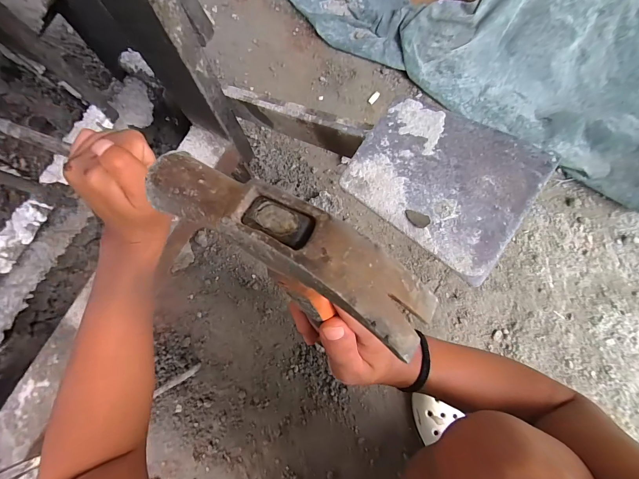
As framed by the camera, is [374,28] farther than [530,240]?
Yes

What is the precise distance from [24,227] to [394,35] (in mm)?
691

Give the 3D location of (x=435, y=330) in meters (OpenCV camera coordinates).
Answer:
(0.207, 0.162, 0.557)

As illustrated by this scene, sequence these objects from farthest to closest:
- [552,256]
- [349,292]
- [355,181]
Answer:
[552,256] > [355,181] > [349,292]

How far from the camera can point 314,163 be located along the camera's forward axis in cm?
62.1

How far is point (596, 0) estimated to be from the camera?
0.535 metres

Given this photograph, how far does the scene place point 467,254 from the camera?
25.7 cm

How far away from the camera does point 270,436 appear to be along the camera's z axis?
538 mm

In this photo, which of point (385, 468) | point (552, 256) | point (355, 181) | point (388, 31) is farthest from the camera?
point (388, 31)

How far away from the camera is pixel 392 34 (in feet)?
2.107

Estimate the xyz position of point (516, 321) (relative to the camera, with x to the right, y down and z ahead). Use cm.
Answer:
(35.6, 14.7, 56.3)

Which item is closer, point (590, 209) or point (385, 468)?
point (385, 468)

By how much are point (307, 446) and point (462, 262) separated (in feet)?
1.493

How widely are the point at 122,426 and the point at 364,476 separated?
16.29 inches

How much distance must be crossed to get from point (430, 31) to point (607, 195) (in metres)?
0.458

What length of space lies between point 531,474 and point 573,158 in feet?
2.031

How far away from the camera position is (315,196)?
2.006 feet

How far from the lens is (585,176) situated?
592 mm

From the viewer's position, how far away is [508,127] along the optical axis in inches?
24.11

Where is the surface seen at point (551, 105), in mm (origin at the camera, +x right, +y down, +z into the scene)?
(454, -263, 611)

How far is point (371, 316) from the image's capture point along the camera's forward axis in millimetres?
103

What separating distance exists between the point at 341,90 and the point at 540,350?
62.3 centimetres

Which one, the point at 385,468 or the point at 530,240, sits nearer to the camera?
the point at 385,468
